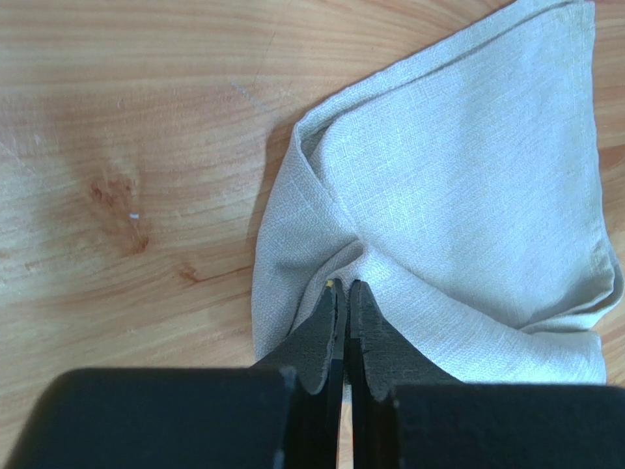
Q: Which is the more faraway one, the spot at pixel (278, 102) or the spot at pixel (2, 141)? Use a full sentence.
A: Between the spot at pixel (278, 102) and the spot at pixel (2, 141), the more distant from the lens is the spot at pixel (278, 102).
Q: Distance from the spot at pixel (480, 78) to the spot at pixel (278, 102)? Use a full sentence.
A: In the real scene, the spot at pixel (278, 102) and the spot at pixel (480, 78) are separated by 3.8 inches, point to point.
Q: How far does the spot at pixel (480, 78) lie from the point of view of this shot? Use a full sentence.
A: The distance from the camera to the spot at pixel (480, 78) is 7.2 inches.
Q: Compute the depth of the spot at pixel (320, 359) in camera coordinates. Use a full sentence.
A: In camera coordinates, the spot at pixel (320, 359) has a depth of 3.2 inches.
Q: What's the depth of the spot at pixel (282, 233) in this frame? Use a full sentence.
A: From where the picture was taken, the spot at pixel (282, 233) is about 6.1 inches away.
Q: Where along the depth axis is the spot at pixel (595, 326), counting from the camera? Use a full sentence.
A: The camera sees the spot at pixel (595, 326) at a depth of 11.3 inches.
